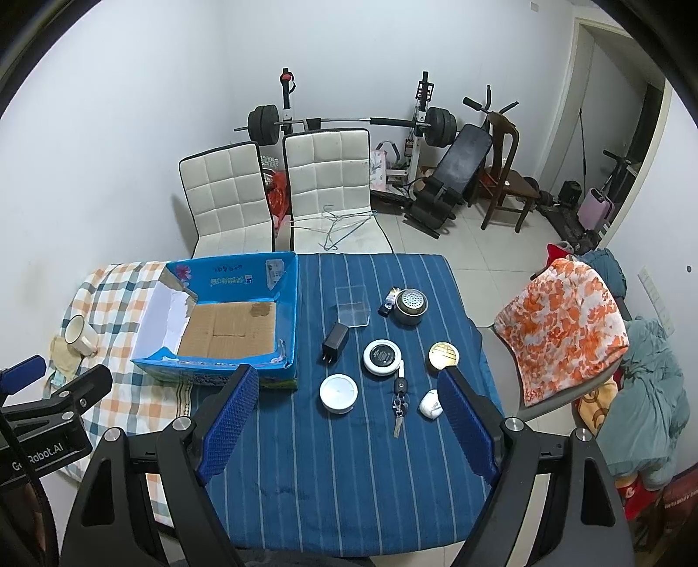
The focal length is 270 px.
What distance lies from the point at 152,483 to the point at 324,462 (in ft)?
1.236

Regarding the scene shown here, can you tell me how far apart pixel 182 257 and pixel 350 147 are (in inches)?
42.54

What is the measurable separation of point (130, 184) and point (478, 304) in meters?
1.957

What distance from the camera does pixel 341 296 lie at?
0.624m

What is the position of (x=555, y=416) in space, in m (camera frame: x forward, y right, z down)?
(1.053, 1.166, 0.679)

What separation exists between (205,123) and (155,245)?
3.045ft

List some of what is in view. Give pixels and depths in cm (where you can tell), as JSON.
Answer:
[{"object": "orange floral cloth", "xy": [567, 323], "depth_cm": 60.0}, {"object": "black-and-white round tin", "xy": [382, 356], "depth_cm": 51.3}, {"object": "car key", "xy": [399, 399], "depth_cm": 47.6}, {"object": "gold tin", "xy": [444, 353], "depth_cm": 51.3}, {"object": "white earbud case", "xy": [430, 403], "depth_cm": 45.7}, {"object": "open blue cardboard box", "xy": [288, 305]}]

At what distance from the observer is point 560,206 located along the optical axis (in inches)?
87.06

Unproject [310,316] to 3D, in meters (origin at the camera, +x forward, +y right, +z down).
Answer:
(0.592, -0.079, 0.047)

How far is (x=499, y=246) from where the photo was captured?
73.24 inches

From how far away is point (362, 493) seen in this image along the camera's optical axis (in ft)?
1.229

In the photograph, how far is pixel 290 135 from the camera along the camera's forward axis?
3.340 feet

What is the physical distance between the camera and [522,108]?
1.617m

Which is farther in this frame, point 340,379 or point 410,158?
point 410,158

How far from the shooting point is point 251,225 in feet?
4.164

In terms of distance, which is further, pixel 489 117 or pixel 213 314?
pixel 489 117

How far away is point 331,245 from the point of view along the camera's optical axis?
117.1 cm

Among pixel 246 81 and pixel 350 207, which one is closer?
pixel 350 207
